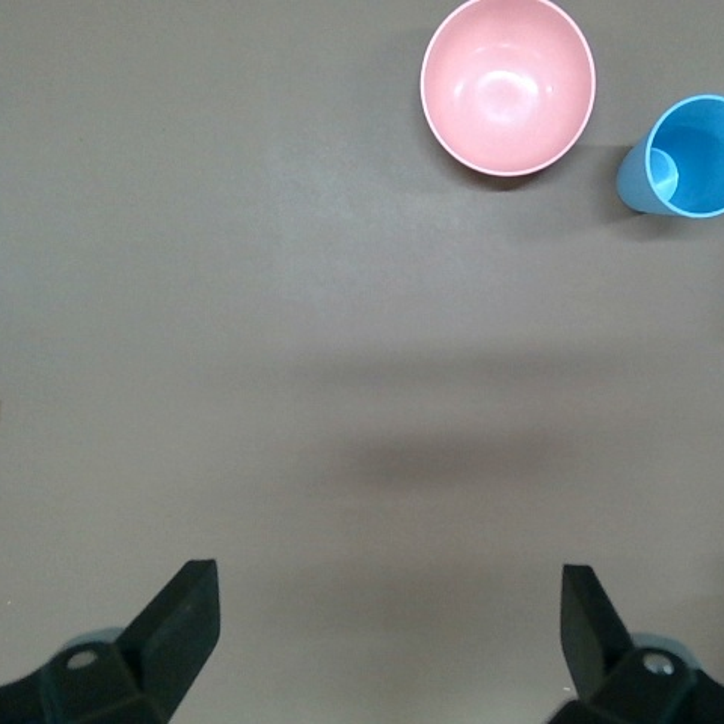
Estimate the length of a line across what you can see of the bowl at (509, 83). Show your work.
Physical size ≈ 13.4 cm
Opposite edges: (421, 88), (595, 88)
Apparent size = 595 − 421 = 174 px
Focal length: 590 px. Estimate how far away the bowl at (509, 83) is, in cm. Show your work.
Depth = focal length × physical size ÷ apparent size = 590 × 13.4 ÷ 174 = 45.4 cm
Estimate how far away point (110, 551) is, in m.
0.56
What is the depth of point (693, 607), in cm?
57.7
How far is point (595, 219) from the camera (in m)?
0.52
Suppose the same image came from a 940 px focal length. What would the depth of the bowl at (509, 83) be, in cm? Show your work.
Depth = focal length × physical size ÷ apparent size = 940 × 13.4 ÷ 174 = 72.4 cm
